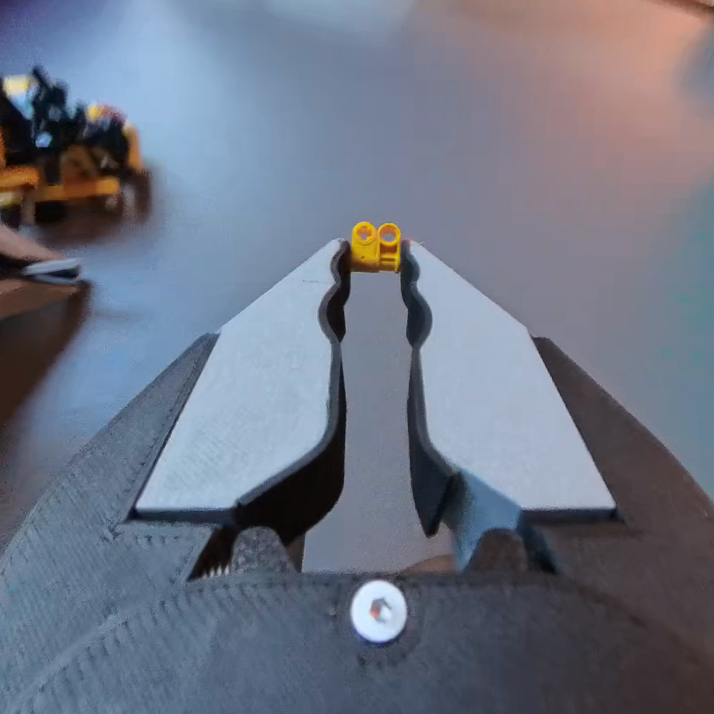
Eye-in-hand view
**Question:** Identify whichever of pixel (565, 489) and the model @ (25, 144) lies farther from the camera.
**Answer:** the model @ (25, 144)

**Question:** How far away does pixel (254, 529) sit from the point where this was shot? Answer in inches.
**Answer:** approximately 2.6 in

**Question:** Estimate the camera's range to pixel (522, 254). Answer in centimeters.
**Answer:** approximately 23.0 cm

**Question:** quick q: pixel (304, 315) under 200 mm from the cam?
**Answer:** yes

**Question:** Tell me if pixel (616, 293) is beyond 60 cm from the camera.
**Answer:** no

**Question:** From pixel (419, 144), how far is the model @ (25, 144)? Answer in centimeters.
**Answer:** approximately 18.7 cm

